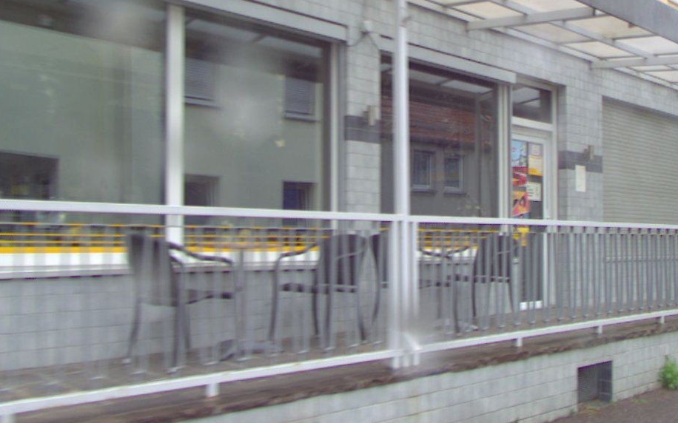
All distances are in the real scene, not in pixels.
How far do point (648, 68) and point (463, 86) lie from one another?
10.3 feet

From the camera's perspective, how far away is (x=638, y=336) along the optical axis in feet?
21.3

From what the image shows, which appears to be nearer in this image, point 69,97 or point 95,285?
point 95,285

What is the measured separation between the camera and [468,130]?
832 centimetres

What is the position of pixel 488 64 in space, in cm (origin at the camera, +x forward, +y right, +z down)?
(759, 154, -145)

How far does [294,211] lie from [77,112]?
6779 millimetres

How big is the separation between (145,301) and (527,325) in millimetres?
3445

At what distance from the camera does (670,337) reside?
22.7 feet

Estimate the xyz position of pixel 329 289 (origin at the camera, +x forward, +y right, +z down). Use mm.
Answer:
(5037, -71, 514)

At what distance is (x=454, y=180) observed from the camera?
27.7 feet

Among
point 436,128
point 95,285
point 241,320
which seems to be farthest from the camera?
point 436,128

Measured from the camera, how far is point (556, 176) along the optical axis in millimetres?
8727

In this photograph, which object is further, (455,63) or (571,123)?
(571,123)

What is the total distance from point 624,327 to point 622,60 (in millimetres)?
3590

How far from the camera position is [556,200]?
872 centimetres

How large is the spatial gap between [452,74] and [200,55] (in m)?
2.77

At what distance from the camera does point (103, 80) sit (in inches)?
323

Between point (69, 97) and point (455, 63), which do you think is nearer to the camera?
point (455, 63)

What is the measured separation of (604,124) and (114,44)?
589 cm

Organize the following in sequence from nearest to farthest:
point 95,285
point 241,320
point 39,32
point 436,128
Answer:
1. point 95,285
2. point 241,320
3. point 39,32
4. point 436,128

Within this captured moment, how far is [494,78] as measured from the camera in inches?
310

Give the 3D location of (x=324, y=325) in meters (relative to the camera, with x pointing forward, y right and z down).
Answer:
(5.97, -0.12, 0.89)

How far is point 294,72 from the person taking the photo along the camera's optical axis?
837 centimetres
